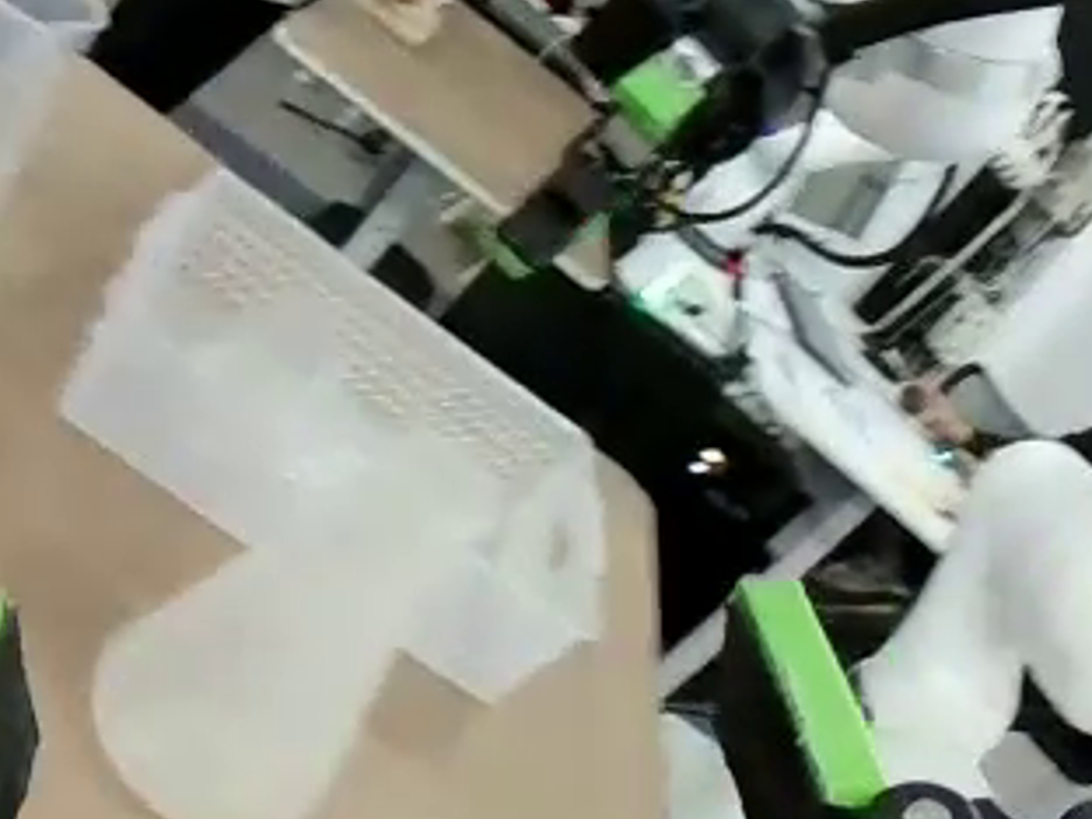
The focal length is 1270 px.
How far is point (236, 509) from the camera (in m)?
0.587
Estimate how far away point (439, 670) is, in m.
0.610
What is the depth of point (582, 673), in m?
0.695
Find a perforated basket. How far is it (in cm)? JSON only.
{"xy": [239, 334], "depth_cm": 75.7}
